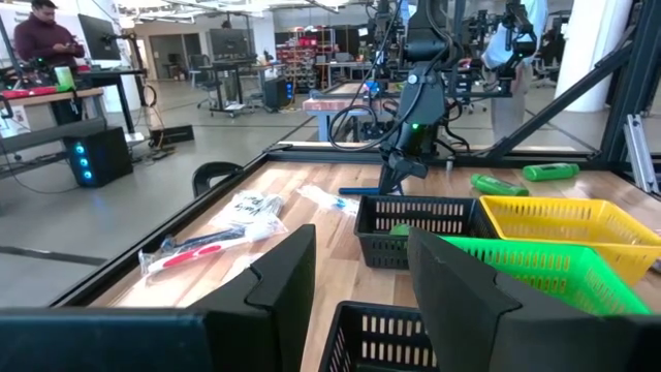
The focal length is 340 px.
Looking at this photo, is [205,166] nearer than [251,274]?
No

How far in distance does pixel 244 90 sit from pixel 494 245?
4.670 m

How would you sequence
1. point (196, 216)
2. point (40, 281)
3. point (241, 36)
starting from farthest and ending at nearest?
1. point (241, 36)
2. point (40, 281)
3. point (196, 216)

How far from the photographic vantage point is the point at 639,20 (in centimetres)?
55.7

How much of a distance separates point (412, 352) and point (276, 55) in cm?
460.3

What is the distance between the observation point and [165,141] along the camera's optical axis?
11.990 ft

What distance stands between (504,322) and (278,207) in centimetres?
49.6

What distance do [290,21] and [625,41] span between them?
4.343 meters

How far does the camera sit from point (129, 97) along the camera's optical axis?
11.938ft

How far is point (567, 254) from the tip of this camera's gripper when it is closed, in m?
0.302

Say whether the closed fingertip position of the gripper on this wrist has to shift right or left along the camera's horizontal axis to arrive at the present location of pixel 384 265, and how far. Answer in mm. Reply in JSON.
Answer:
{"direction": "right", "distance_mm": 50}

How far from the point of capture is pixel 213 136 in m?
4.065

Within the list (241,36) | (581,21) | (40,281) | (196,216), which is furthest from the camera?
(241,36)

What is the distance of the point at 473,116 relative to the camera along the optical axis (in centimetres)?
367.7

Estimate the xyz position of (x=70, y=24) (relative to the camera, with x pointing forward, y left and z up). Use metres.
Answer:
(3.135, 2.472, 1.567)

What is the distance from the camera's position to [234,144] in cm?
372.5

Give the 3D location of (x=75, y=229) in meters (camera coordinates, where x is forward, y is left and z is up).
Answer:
(2.175, 1.681, -0.258)

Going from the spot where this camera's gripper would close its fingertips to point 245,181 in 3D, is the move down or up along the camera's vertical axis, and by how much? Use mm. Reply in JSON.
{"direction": "up", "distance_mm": 37}

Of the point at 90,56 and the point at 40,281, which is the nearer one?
the point at 40,281

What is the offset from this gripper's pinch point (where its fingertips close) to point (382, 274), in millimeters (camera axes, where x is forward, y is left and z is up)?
(274, -47, -77)

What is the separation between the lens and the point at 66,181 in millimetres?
3045

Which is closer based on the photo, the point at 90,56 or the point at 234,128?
the point at 90,56

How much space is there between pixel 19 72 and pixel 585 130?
508.8 cm

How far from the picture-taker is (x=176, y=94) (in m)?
4.450

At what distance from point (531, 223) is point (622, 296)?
16.8 cm

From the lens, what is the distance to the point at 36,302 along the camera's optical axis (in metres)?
1.552

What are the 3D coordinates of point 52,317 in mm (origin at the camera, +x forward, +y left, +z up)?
(35, 30, -13)
